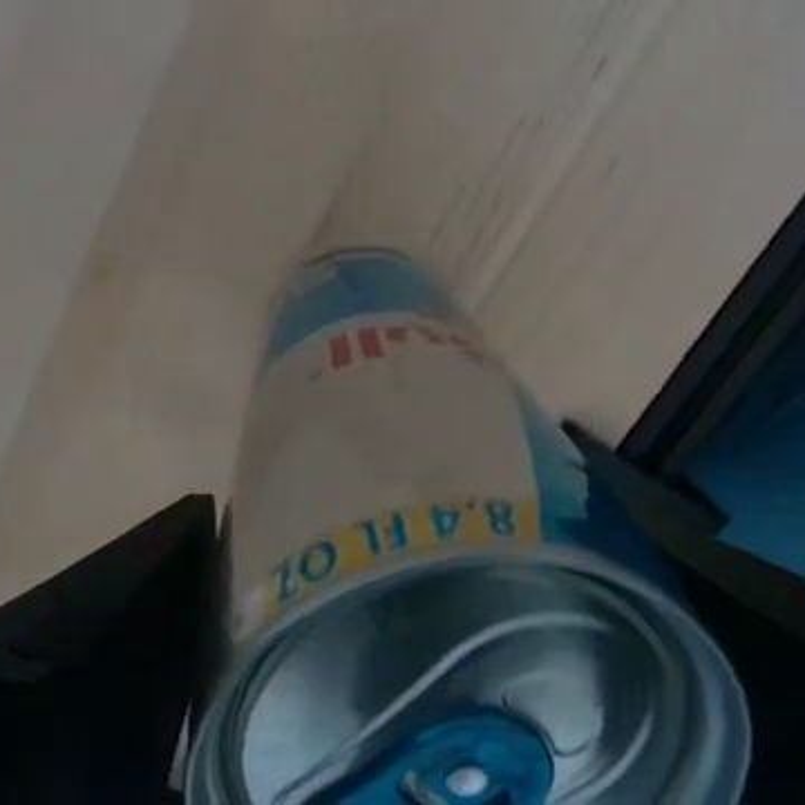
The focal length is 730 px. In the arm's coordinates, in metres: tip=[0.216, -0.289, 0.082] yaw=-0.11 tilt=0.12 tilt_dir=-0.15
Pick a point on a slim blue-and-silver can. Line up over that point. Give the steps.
Slim blue-and-silver can: pixel (408, 450)
Spot straight below the gripper: (411, 535)
Gap right in the image ≈ -0.006 m
Gap up in the image ≈ 0.024 m
Image right, in the arm's axes = (cos(yaw), sin(yaw)) = (cos(-0.11), sin(-0.11)) = (0.994, -0.110)
Image up, in the arm's axes = (-sin(yaw), cos(yaw)) = (0.110, 0.994)
Move = gap right × image right + gap up × image up = -0.006 × (0.994, -0.110) + 0.024 × (0.110, 0.994) = (-0.003, 0.025) m
Goal = tip + move = (0.216, -0.289) + (-0.003, 0.025) = (0.213, -0.264) m
Length of the move = √((-0.003)² + 0.025²) = 0.025 m
Already lined up (within 0.02 m)? 0.025 ≥ 0.02, so no
